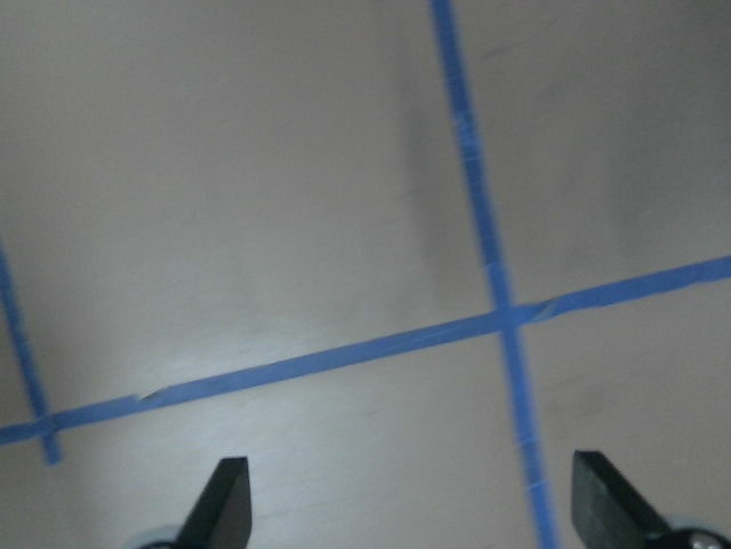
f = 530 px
[request] depth of the spot at [372, 358]
Roughly is fine. Reply in plain English.
[reply] Close to 26 centimeters.
[request] How far from the camera would you say the spot at [368, 181] is? Roughly is fine. Reply in plain English.
[reply] Looks like 25 centimeters.
[request] How far back from the lens is the spot at [183, 137]? Roughly is fine. Reply in plain English.
[reply] Looks like 26 centimeters.
